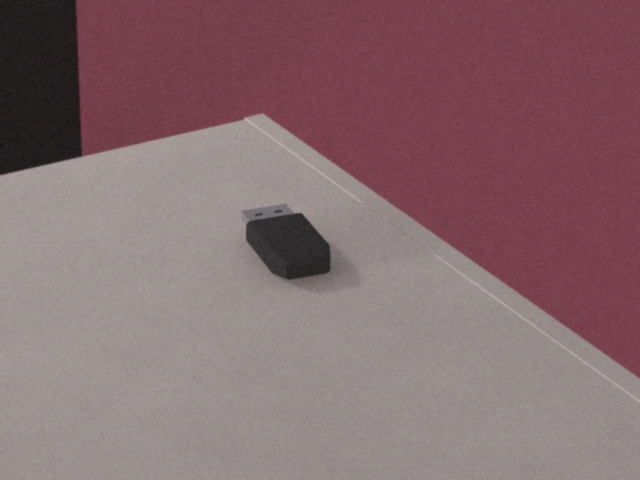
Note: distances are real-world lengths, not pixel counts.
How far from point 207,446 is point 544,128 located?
2923mm

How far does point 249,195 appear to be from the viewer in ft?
1.87

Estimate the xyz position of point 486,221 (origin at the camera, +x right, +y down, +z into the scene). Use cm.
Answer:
(26.9, -3.0, 300.1)

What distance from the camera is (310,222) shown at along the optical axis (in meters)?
0.56

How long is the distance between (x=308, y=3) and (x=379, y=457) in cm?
345.3

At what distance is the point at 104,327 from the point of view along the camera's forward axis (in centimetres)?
49.8

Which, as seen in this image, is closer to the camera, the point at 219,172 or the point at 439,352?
the point at 439,352

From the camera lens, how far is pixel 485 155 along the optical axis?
322.3cm

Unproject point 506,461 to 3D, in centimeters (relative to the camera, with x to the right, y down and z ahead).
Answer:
(4.5, 5.3, 44.7)

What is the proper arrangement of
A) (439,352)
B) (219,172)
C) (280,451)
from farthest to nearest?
1. (219,172)
2. (439,352)
3. (280,451)

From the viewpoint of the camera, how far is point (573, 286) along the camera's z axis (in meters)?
2.82

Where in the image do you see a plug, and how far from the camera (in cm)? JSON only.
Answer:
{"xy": [286, 242], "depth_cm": 52.8}

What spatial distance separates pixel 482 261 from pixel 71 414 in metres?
2.44

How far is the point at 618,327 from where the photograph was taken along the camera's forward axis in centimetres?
271.3

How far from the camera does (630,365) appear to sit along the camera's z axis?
2620 mm

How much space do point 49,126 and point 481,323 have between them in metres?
2.27

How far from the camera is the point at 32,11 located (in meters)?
2.65

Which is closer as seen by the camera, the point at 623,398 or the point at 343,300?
the point at 623,398
